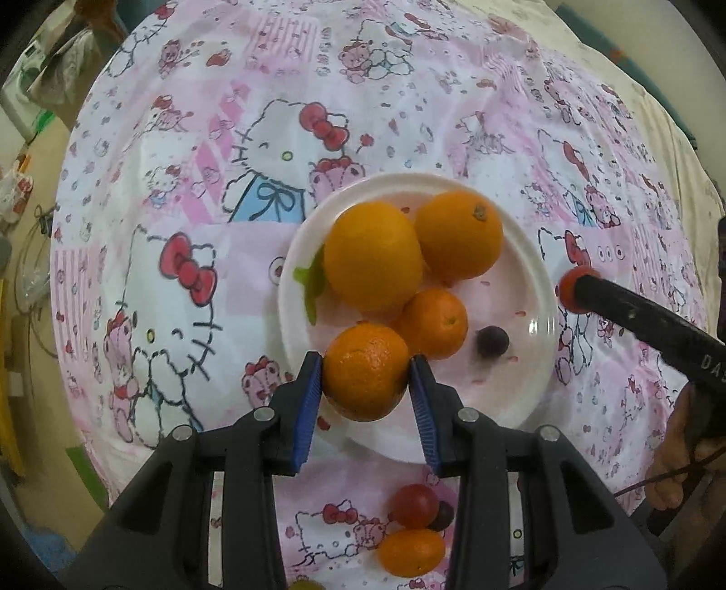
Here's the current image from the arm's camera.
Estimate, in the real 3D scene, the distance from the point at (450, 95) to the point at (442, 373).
29 cm

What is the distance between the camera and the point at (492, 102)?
25 cm

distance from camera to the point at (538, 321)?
18 cm

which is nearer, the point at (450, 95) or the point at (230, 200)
The point at (230, 200)

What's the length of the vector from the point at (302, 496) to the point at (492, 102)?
42 cm

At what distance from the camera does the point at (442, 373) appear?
18 cm

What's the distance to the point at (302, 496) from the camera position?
13 cm

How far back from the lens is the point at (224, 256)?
16 cm

